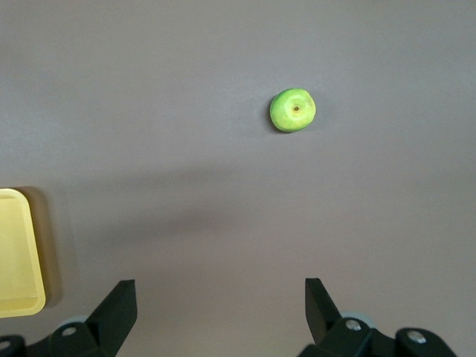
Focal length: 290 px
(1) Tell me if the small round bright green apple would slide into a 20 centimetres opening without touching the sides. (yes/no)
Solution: Yes.
